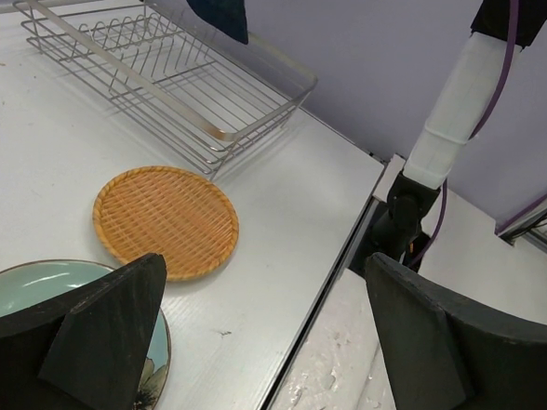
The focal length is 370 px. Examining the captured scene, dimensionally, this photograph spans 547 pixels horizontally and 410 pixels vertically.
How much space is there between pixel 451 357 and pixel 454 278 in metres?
0.629

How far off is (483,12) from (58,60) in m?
0.603

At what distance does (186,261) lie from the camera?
0.432 m

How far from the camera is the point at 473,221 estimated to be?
780 mm

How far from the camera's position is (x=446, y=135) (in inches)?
18.11

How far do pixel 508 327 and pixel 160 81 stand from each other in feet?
2.300

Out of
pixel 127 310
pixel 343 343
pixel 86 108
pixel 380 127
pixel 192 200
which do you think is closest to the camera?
pixel 127 310

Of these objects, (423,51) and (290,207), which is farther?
(423,51)

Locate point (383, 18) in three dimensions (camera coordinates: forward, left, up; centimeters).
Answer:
(70.8, -21.4, 36.3)

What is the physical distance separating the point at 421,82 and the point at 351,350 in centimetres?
55.7

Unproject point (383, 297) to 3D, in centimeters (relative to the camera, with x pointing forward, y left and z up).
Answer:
(12.2, -3.7, -3.2)

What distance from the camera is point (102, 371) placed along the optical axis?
0.096 m

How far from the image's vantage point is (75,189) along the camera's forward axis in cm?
45.5

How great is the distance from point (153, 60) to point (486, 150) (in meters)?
0.694

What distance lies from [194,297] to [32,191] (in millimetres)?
228

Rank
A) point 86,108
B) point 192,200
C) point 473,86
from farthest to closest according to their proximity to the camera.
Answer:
point 86,108
point 192,200
point 473,86

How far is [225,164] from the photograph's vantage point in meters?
0.593

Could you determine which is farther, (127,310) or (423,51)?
(423,51)

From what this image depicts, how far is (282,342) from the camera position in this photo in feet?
1.400

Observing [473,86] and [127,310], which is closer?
[127,310]

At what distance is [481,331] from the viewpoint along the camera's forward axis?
2.53 inches

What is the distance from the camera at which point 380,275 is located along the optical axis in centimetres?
12.4

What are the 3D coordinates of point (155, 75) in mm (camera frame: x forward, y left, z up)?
(681, 218, 239)
